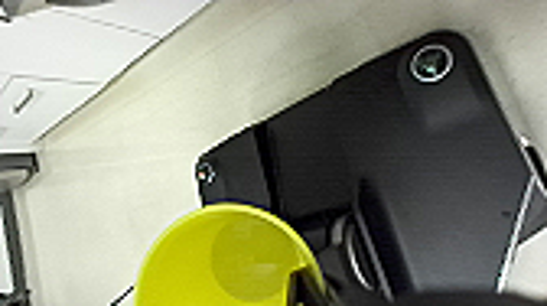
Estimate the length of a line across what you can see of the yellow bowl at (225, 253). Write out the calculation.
Real size ≈ 8.5 cm
Edges: (148, 253), (310, 253)
Size in pixels = 310 - 148 = 162 px
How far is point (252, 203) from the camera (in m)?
0.664
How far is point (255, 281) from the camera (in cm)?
17.6
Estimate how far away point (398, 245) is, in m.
0.460
